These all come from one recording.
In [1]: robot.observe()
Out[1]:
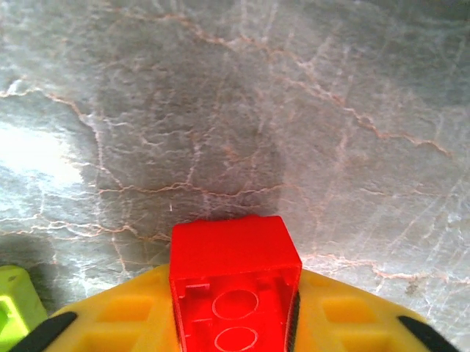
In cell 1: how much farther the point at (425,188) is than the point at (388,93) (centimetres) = 2.1
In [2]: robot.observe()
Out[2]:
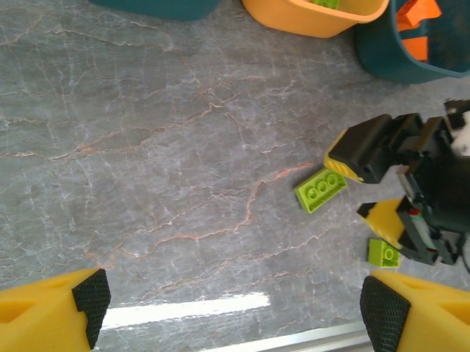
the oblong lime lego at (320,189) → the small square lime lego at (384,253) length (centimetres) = 11.8
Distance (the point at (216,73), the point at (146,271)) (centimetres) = 20.4
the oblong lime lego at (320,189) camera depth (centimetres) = 33.1
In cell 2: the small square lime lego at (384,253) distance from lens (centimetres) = 35.1
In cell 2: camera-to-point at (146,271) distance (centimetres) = 25.8
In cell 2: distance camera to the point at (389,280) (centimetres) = 8.0
